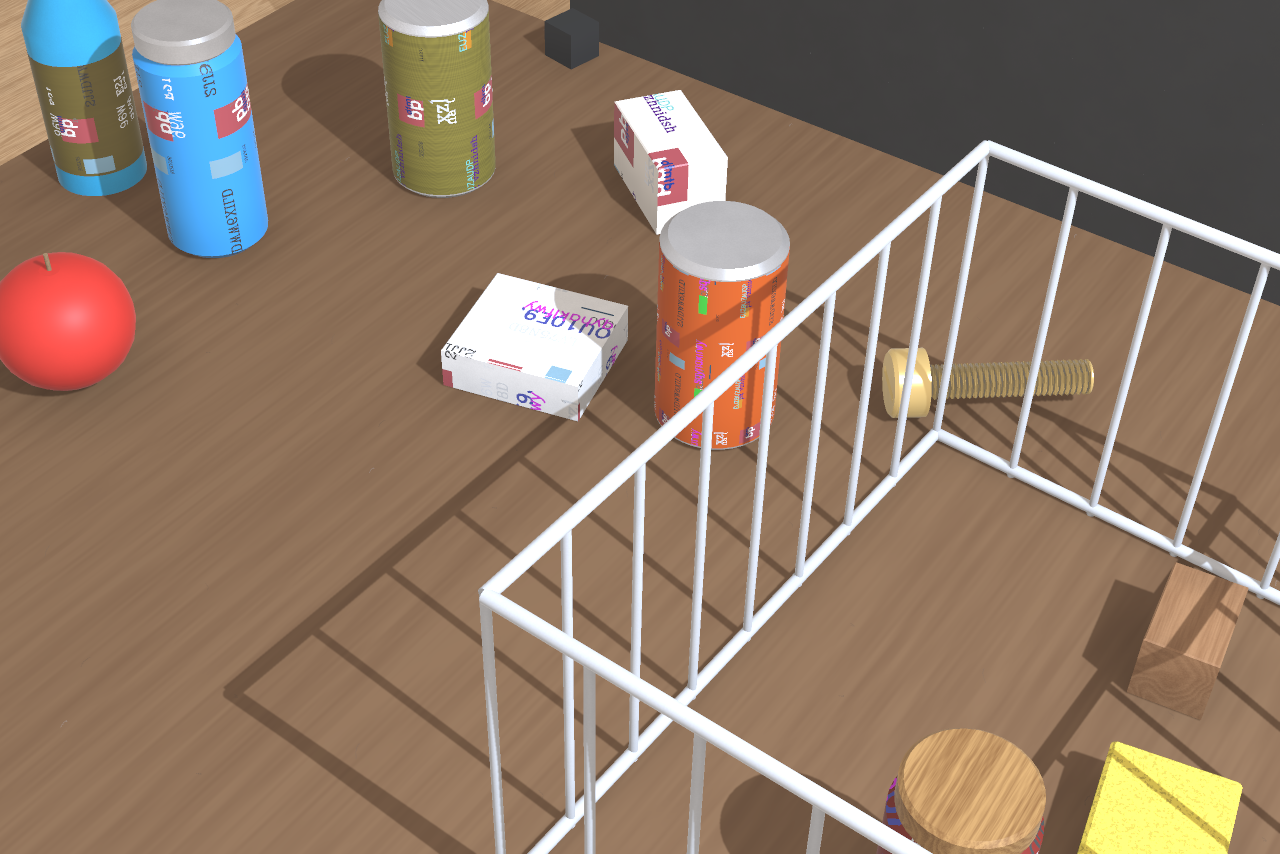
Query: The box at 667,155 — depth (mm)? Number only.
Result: 1075
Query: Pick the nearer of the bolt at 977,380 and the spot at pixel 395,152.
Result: bolt at 977,380
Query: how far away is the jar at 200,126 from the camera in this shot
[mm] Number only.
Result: 1003
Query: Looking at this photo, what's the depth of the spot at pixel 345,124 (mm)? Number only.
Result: 1183
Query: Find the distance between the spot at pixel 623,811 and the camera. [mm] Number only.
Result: 781
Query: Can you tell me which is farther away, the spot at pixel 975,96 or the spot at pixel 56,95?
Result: spot at pixel 975,96
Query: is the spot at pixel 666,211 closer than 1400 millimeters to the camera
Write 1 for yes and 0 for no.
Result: 1
